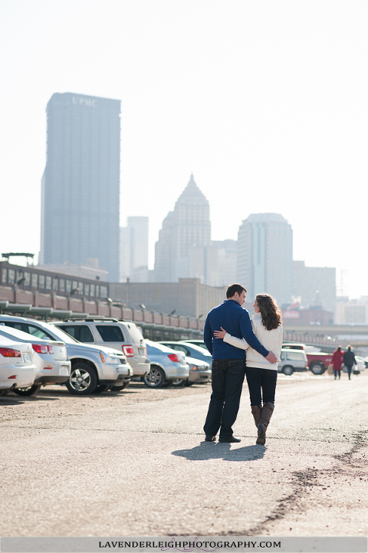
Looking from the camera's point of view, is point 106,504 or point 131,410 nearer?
point 106,504

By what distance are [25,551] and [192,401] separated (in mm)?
11588

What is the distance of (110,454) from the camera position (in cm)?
700

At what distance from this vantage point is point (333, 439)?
8758 mm

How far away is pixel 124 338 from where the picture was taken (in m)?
18.5

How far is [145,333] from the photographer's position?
70.8m

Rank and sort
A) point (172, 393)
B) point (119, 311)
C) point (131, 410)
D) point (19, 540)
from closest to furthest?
point (19, 540)
point (131, 410)
point (172, 393)
point (119, 311)

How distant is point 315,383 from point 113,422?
19.8 metres

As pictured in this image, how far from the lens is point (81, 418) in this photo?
35.1ft

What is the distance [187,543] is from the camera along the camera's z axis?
3941mm

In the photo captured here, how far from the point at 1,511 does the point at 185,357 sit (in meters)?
17.3

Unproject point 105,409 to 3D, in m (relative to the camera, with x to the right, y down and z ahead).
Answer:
(-1.42, 2.40, 12.45)

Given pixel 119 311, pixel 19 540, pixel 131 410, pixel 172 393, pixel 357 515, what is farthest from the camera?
pixel 119 311

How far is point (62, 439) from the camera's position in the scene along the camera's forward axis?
8062 millimetres

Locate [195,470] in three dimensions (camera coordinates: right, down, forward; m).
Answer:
(0.10, 1.75, 6.19)

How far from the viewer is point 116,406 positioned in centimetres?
1324

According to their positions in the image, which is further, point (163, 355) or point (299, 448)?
point (163, 355)

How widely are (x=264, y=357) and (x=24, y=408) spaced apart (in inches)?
216

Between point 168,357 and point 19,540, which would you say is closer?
point 19,540

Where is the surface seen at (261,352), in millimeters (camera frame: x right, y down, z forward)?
(922, 908, 8219)

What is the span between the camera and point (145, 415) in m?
11.5

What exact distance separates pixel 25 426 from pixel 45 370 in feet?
15.4

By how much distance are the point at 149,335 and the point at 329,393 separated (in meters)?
53.0
